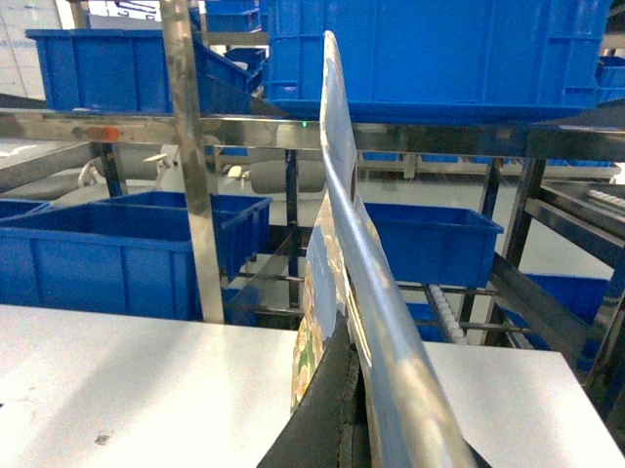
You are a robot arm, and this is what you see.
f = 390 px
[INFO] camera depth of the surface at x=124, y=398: 540 mm
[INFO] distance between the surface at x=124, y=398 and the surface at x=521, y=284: 954 mm
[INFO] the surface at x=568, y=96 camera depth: 478 mm
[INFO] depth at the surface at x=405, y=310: 78 mm
